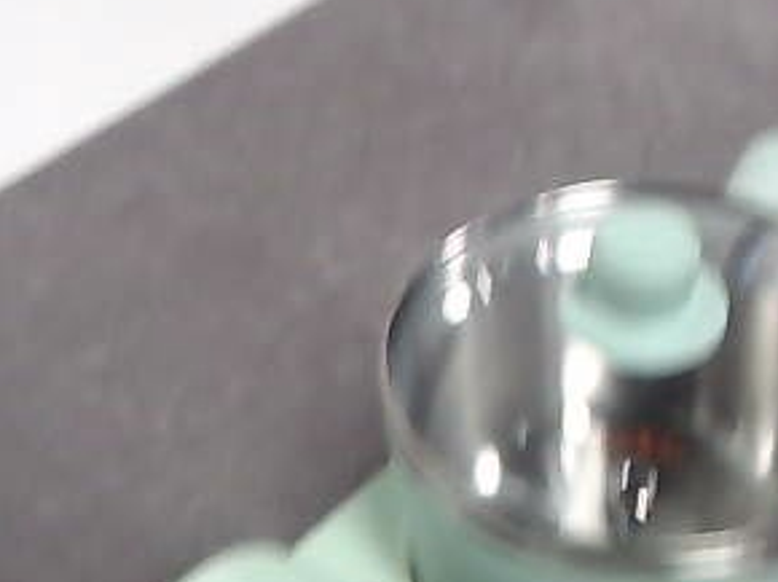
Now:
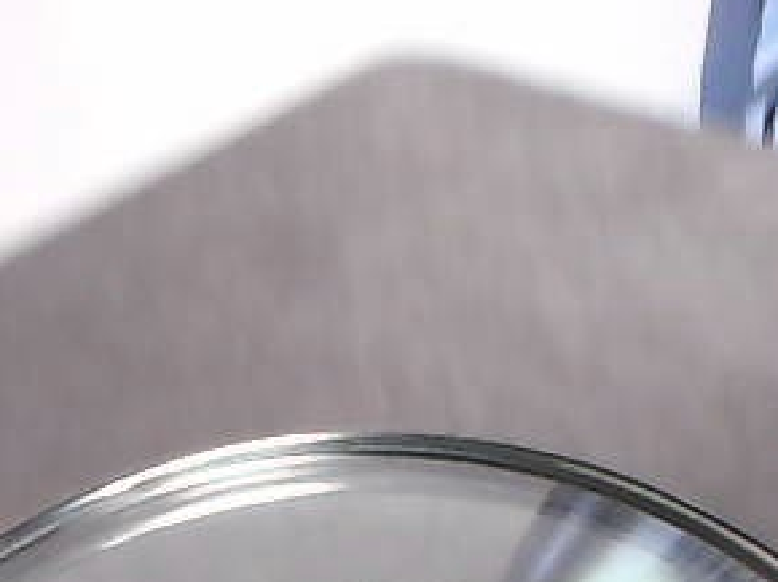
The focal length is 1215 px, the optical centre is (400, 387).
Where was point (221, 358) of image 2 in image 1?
[480, 74]
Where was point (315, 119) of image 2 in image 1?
out of view
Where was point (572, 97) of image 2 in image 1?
out of view
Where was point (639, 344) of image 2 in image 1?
out of view
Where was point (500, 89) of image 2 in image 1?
out of view
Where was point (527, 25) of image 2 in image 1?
out of view
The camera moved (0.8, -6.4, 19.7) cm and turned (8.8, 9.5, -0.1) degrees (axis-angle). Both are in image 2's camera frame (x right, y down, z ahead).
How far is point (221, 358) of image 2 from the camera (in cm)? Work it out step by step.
Same point in image 1: (480, 74)
Lens distortion: small
Without the rotation = (480, 74) rotated by (-8.8, -9.5, 0.1) degrees = (279, 267)
Shift in y = 267 - 358 = -91 px
Pixels from centre = 267 - 387 = -120 px
Depth = (focal length * move down - pixels from centre * move ahead) / shift = (1215 * (-6.4) - (-120) * 19.7) / (-91) = (-7776 - (-2364)) / (-91) = -5412 / (-91) = 59.5 cm
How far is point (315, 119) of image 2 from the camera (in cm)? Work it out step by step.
Same point in image 1: out of view, so can't triangulate
Depth ≈ 82.3 cm
